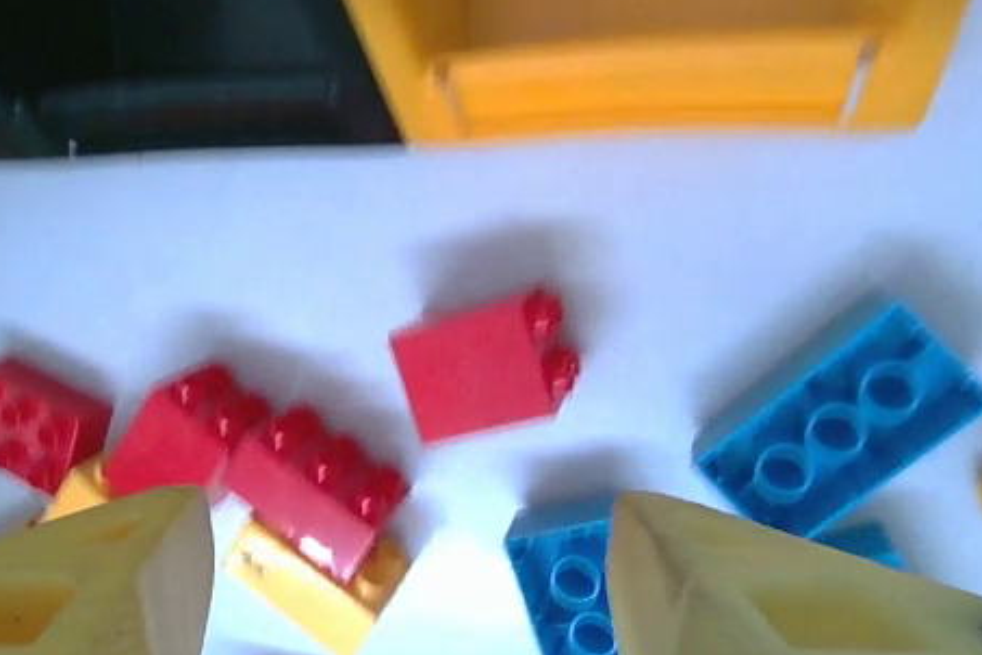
Determine how far the end effector tips are from the blue plate near (840, 408).
[A] 7.5 cm
[B] 15.3 cm
Answer: [B] 15.3 cm
Still short of the yellow bin near (644, 74) after the jaws advance 26 cm straight ahead?
[A] Yes
[B] No
Answer: [B] No
Would you say the end effector should go up or down, in its camera view, to point directly at the yellow bin near (644, 74)?
[A] up
[B] down
Answer: [A] up
how much further does the gripper need to advance to be level with the red brick near (482, 363)
[A] 11.5 cm
[B] 20.9 cm
Answer: [A] 11.5 cm
